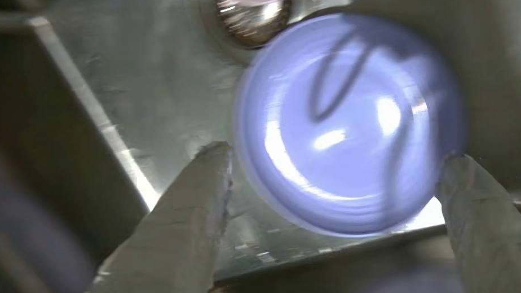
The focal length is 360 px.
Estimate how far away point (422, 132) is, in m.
0.33
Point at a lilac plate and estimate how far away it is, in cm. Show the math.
Pixel: (315, 144)
Endpoints: (285, 216), (407, 29)
Apparent size = sqrt((407 - 285)^2 + (216 - 29)^2) = 223 px
Real size ≈ 20.9 cm
Distance = focal length * real size / apparent size = 360 * 20.9 / 223 = 33.7 cm
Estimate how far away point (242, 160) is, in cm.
37.0
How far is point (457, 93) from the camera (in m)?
0.31
